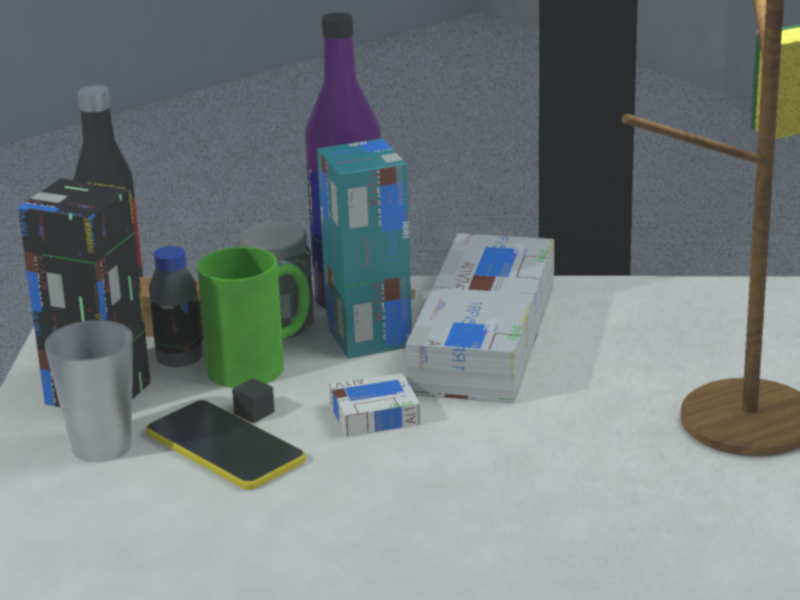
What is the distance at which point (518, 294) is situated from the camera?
5.811ft

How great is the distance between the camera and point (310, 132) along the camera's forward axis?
1803 millimetres

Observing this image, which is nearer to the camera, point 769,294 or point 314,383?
point 314,383

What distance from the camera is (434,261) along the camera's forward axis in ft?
13.194

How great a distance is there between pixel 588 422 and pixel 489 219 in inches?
101.42

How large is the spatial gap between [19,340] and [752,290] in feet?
7.945

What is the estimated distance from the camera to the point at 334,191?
1.717m

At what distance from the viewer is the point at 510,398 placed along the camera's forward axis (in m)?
1.689

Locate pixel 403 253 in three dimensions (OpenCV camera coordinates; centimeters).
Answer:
(0.3, -4.4, 174.9)

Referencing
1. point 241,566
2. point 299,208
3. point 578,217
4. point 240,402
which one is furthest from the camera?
point 299,208

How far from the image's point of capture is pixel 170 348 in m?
1.767

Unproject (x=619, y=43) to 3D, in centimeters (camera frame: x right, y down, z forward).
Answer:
(41.4, -48.4, 345.1)

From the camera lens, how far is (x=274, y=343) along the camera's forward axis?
5.682 feet

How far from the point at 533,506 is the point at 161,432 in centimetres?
35.0

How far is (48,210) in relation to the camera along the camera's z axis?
1.616m

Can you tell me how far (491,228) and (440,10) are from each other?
1.526 meters

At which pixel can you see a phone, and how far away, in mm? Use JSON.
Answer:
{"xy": [226, 444], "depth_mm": 1626}

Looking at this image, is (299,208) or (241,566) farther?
(299,208)

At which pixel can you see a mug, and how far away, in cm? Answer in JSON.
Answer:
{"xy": [245, 314], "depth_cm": 169.9}
